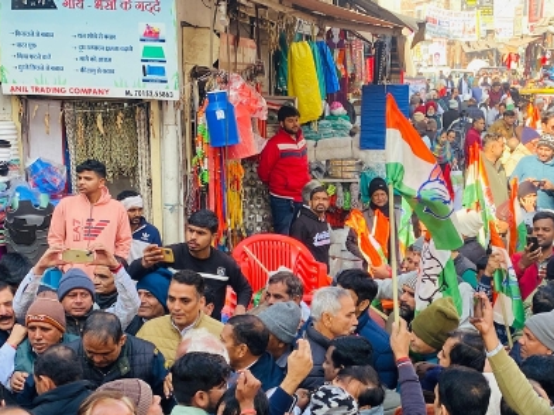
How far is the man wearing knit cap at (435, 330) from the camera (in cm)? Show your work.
Endpoints: (435, 300), (435, 353)
Actual size ≈ 31.7 cm
Apparent size = 353 - 300 = 53 px
Focal length ≈ 1090 px
Distance from the camera = focal length · actual size / apparent size = 1090 · 31.7 / 53 = 651.9 cm
